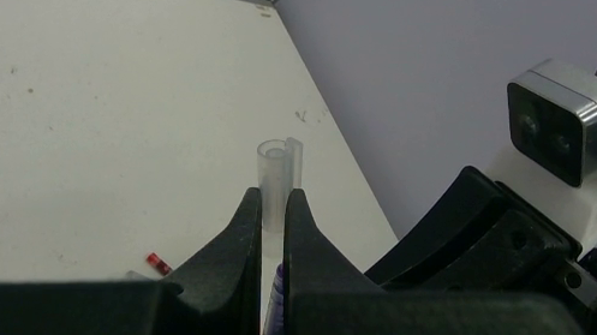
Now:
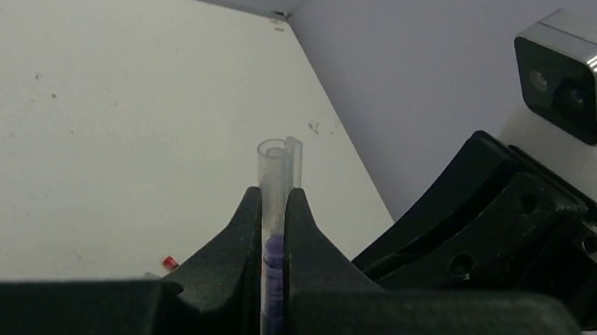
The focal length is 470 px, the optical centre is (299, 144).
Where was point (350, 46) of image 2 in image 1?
[337, 32]
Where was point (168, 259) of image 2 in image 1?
[152, 256]
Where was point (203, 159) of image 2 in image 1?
[188, 152]
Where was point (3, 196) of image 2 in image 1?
out of view
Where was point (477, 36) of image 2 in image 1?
[466, 23]
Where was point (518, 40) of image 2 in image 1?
moved
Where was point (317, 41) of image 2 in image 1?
[305, 27]
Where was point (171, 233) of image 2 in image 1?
[155, 229]
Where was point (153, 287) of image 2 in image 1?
on the gripper
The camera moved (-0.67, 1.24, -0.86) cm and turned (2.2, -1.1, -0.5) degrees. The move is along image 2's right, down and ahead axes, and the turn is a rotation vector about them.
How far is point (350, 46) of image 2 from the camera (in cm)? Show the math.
Same point in image 1: (337, 32)
Lens distortion: small
Corrected for the turn = (337, 32) rotated by (-2.2, 1.1, 0.5) degrees = (347, 51)
Parallax in y = 51 - 46 = 5 px, too small to triangulate
Depth by eye ≈ 95.2 cm
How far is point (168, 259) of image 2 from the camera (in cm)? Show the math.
Same point in image 1: (152, 256)
Lens distortion: small
Corrected for the turn = (152, 256) rotated by (-2.2, 1.1, 0.5) degrees = (159, 273)
Parallax in y = 273 - 259 = 14 px
Pixels from centre = 273 - 144 = 129 px
Depth = (focal length · move down - pixels from centre · move ahead) / parallax = (470 · 1.24 - 129 · (-0.86)) / 14 = (582.8 - (-110.94)) / 14 = 693.74 / 14 = 49.6 cm
